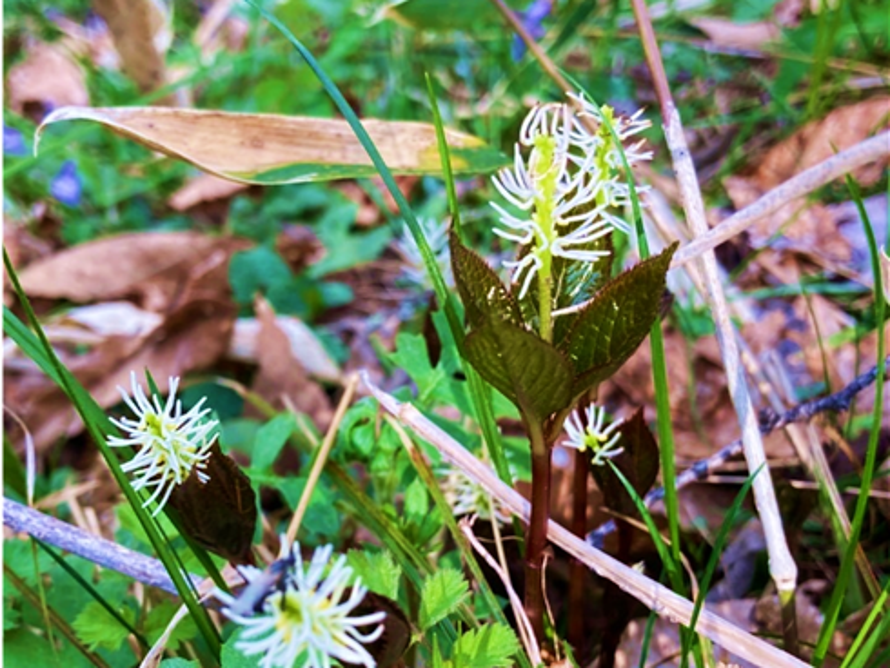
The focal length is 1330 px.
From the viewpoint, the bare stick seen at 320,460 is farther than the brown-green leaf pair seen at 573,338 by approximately 0.071m.
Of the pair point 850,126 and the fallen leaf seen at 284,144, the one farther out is point 850,126.
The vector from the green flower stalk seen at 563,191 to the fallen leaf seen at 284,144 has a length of 0.168m.
